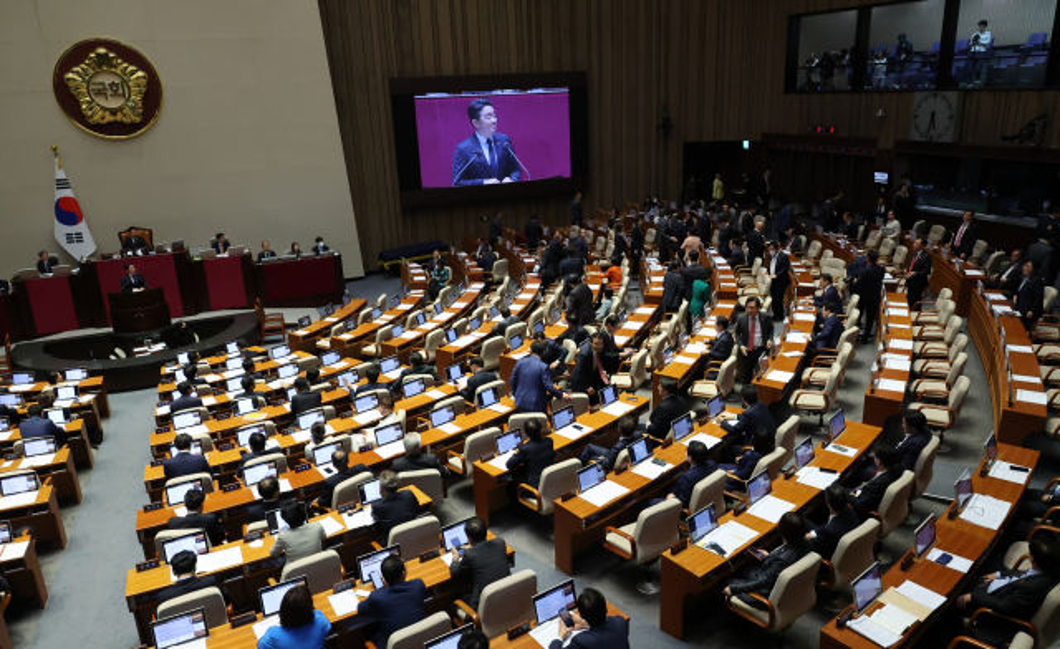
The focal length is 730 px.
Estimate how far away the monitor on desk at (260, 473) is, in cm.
739.5
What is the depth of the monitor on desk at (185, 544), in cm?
592.2
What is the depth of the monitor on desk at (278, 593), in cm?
512.9
